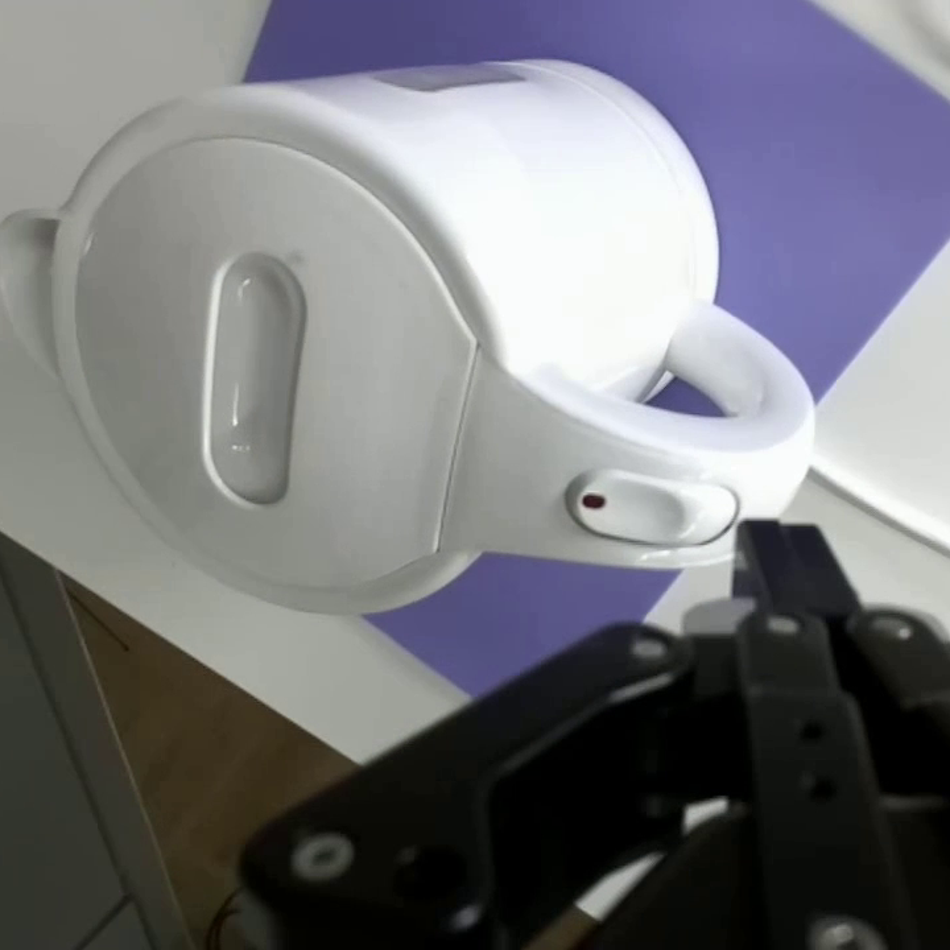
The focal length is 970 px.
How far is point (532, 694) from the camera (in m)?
0.11
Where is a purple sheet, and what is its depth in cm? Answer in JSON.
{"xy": [847, 162], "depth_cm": 33.0}
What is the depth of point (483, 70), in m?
0.29
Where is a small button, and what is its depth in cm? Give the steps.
Position in the image: (631, 506)
Opposite edges: (647, 542), (657, 478)
Size in the image = sqrt((657 - 647)**2 + (542 - 478)**2) = 65 px
Real size ~ 1.5 cm
Distance from the camera = focal length * real size / size in the image = 970 * 1.5 / 65 = 22.4 cm
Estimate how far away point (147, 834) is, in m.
1.81
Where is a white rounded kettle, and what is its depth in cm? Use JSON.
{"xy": [360, 285], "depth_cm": 19.9}
